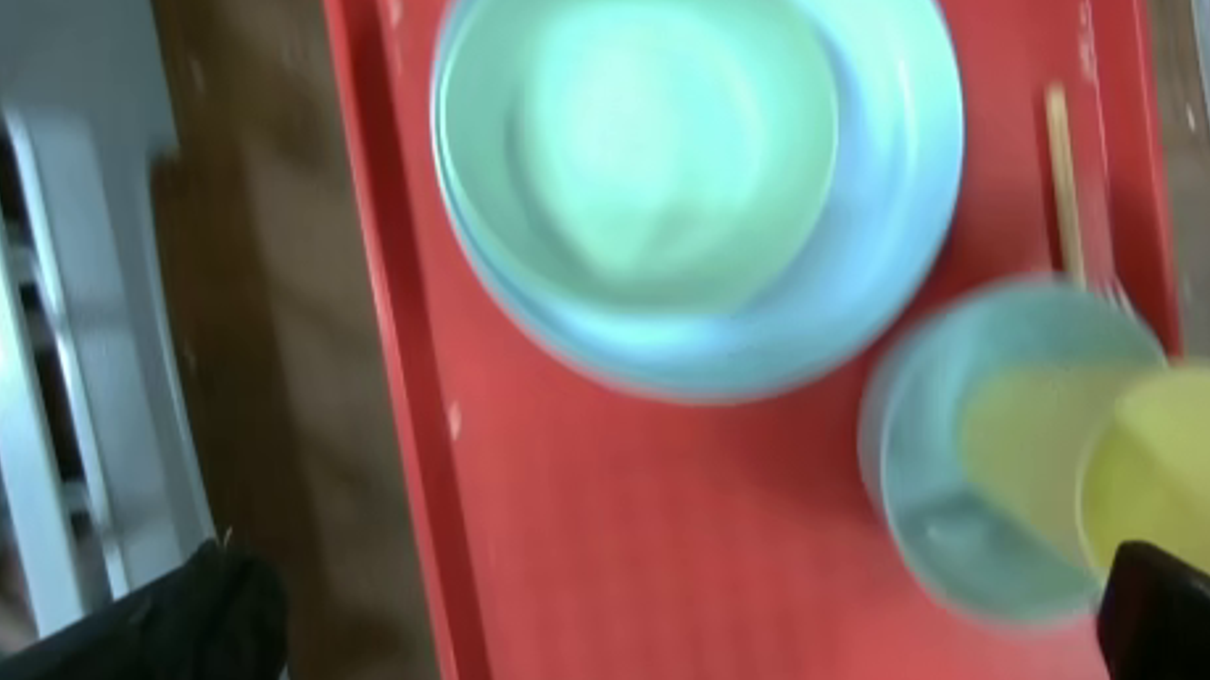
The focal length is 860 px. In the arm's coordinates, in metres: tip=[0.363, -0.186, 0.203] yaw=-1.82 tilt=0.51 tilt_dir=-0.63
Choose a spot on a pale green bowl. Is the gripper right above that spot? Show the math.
Pale green bowl: pixel (636, 106)
Where the gripper would land: (570, 386)
Offset right in the picture: about 0.022 m
Offset up in the picture: about 0.099 m
Picture right, in the arm's axes = (cos(yaw), sin(yaw)) = (cos(-1.82), sin(-1.82)) = (-0.247, -0.969)
Picture up, in the arm's axes = (-sin(yaw), cos(yaw)) = (0.969, -0.247)
Move = offset right * picture right + offset up * picture up = 0.022 * (-0.247, -0.969) + 0.099 * (0.969, -0.247) = (0.090, -0.046) m
Goal = tip + move = (0.363, -0.186) + (0.090, -0.046) = (0.453, -0.232) m
Distance to move = sqrt(0.090^2 + (-0.046)^2) = 0.101 m
Lined up (within 0.02 m)? 0.101 >= 0.02, so no
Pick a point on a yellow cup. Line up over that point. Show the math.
Yellow cup: pixel (1119, 454)
Where the gripper would land: (570, 386)
Offset right in the picture: about 0.162 m
Offset up in the picture: about -0.015 m
Picture right, in the arm's axes = (cos(yaw), sin(yaw)) = (cos(-1.82), sin(-1.82)) = (-0.247, -0.969)
Picture up, in the arm's axes = (-sin(yaw), cos(yaw)) = (0.969, -0.247)
Move = offset right * picture right + offset up * picture up = 0.162 * (-0.247, -0.969) + (-0.015) * (0.969, -0.247) = (-0.055, -0.153) m
Goal = tip + move = (0.363, -0.186) + (-0.055, -0.153) = (0.308, -0.339) m
Distance to move = sqrt((-0.055)^2 + (-0.153)^2) = 0.163 m
Already lined up (within 0.02 m)? 0.163 >= 0.02, so no
